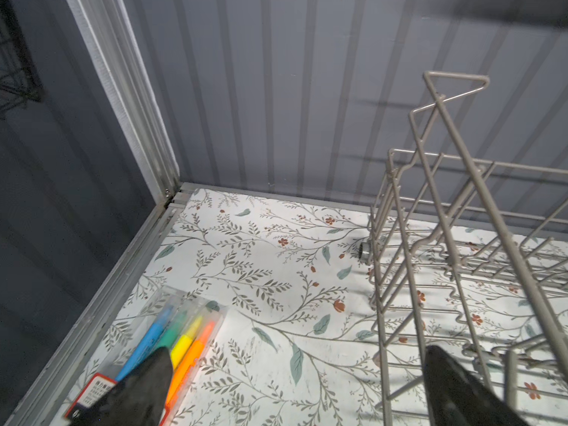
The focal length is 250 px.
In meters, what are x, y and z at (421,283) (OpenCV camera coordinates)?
(0.203, 0.096, 0.359)

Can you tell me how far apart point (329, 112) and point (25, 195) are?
1.269 feet

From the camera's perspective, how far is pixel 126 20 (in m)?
0.35

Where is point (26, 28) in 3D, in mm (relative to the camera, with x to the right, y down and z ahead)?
(-261, -176, 276)

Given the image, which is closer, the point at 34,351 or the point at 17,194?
the point at 17,194

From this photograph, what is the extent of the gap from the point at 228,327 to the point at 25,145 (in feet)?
0.96

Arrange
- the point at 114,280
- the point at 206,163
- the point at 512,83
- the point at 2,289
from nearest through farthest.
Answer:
1. the point at 2,289
2. the point at 512,83
3. the point at 114,280
4. the point at 206,163

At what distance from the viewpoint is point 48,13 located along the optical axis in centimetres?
29.4

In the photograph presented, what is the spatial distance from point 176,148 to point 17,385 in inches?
14.41

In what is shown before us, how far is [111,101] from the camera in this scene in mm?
390

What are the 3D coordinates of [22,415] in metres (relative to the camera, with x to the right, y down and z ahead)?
(-0.283, 0.206, 0.289)

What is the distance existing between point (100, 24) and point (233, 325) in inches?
15.54

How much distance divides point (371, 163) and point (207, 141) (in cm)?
29.5

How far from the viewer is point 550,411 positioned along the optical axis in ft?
0.84

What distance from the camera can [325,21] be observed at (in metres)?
0.31

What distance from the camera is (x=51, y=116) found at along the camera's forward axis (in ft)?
1.02

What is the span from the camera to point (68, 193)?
0.34 meters

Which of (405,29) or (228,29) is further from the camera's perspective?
(228,29)

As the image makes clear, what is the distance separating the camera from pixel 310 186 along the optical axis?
19.25 inches

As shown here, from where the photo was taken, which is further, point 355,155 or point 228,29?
point 355,155

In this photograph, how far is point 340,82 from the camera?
14.06 inches

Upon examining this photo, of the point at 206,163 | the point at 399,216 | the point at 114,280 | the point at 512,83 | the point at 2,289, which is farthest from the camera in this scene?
the point at 206,163

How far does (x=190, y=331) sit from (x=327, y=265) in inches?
7.87
